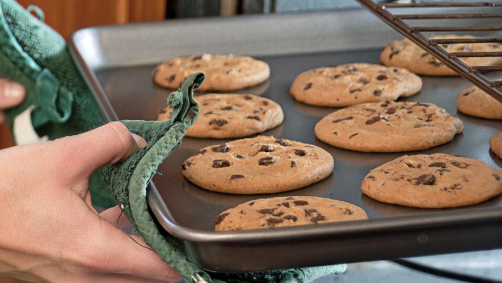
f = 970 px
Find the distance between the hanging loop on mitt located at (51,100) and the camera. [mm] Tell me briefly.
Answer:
The depth is 870 mm.
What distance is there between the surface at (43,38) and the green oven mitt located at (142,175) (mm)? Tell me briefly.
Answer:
That's roughly 335 mm.
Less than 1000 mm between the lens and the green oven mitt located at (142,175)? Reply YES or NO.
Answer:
YES
